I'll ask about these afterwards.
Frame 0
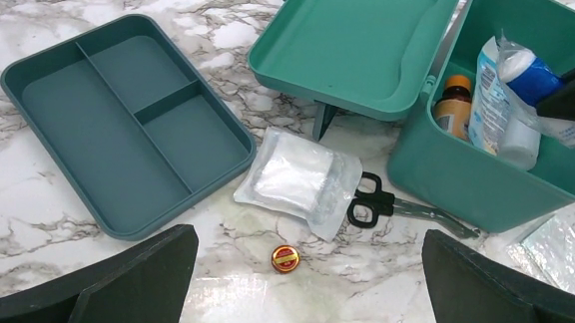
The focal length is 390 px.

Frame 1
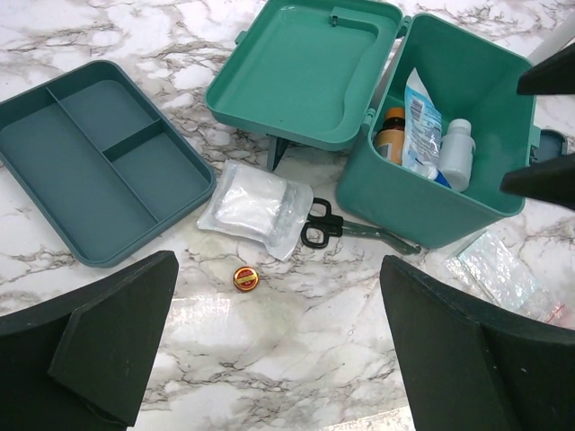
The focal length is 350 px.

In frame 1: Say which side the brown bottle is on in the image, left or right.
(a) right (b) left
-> (a) right
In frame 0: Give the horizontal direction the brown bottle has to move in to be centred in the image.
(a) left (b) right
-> (a) left
